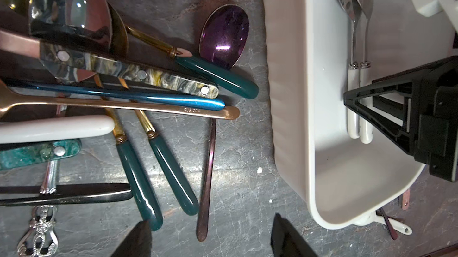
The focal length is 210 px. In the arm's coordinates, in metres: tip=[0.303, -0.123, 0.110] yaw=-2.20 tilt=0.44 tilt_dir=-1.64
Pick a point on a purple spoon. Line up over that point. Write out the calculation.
Purple spoon: at (226, 25)
Spot straight below the gripper: (170, 145)
Gap right in the image: about 0.040 m
Gap up in the image: about 0.091 m
Image right, in the arm's axes = (cos(yaw), sin(yaw)) = (cos(-2.20), sin(-2.20)) = (-0.589, -0.808)
Image up, in the arm's axes = (-sin(yaw), cos(yaw)) = (0.808, -0.589)
Move = gap right * image right + gap up * image up = 0.040 * (-0.589, -0.808) + 0.091 * (0.808, -0.589) = (0.050, -0.086) m
Goal = tip + move = (0.303, -0.123) + (0.050, -0.086) = (0.353, -0.209) m
Distance to move = sqrt(0.050^2 + (-0.086)^2) = 0.099 m
Lined up before moving (within 0.02 m)? 0.099 >= 0.02, so no
